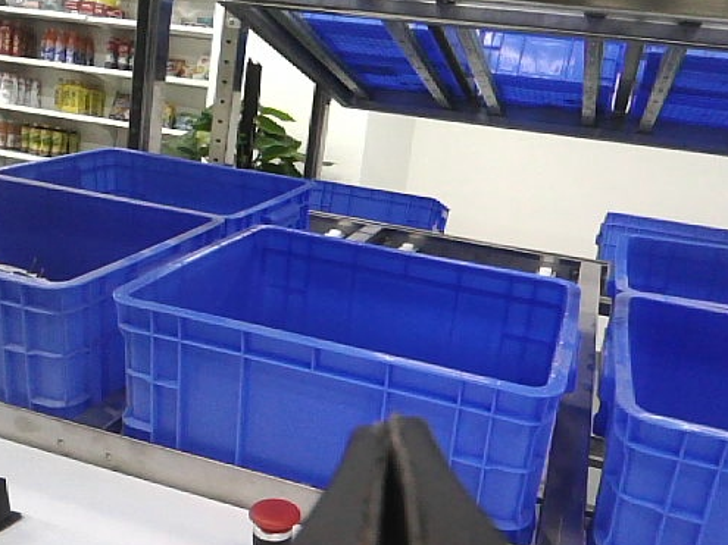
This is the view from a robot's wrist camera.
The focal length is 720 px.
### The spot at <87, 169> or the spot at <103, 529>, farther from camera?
the spot at <87, 169>

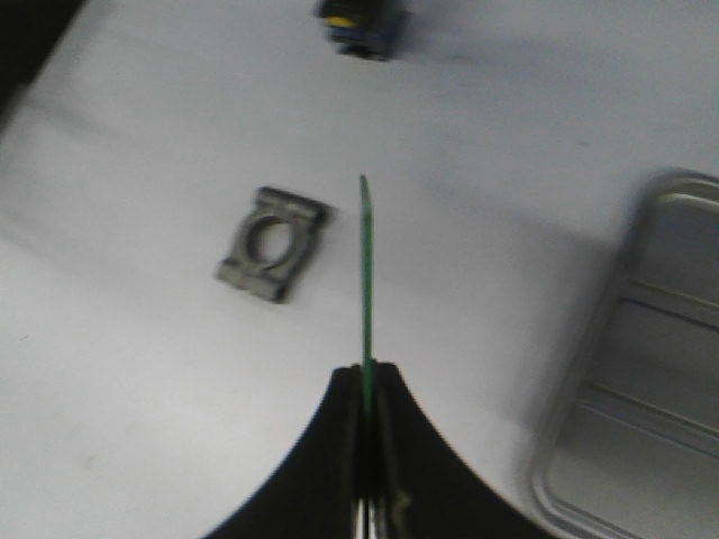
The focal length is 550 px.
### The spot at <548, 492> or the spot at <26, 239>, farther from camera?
the spot at <26, 239>

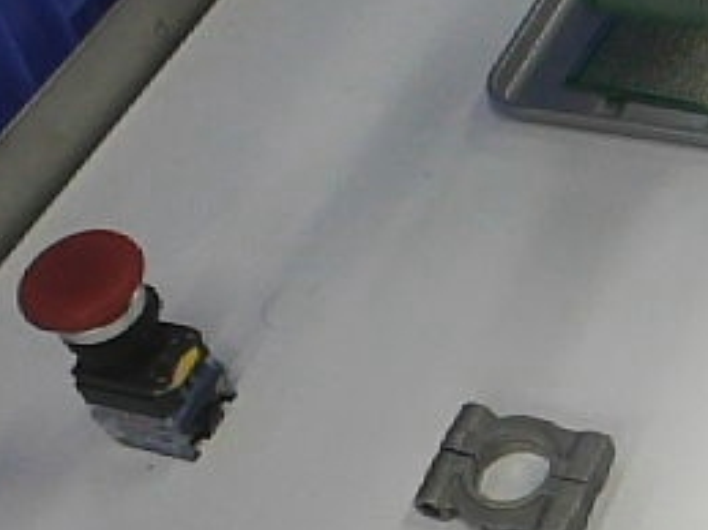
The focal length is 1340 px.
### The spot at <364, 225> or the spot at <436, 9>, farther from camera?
the spot at <436, 9>

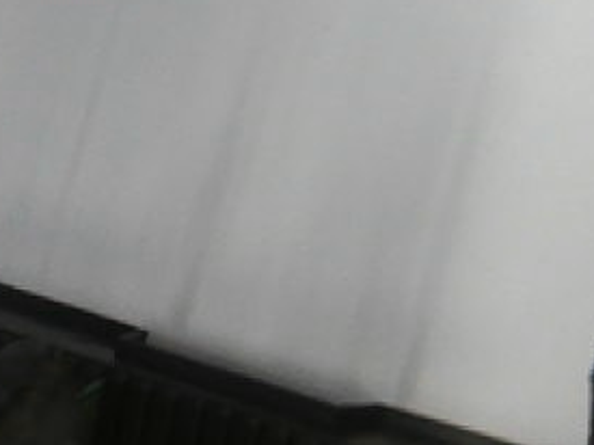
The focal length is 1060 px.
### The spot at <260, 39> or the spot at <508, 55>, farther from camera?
the spot at <260, 39>

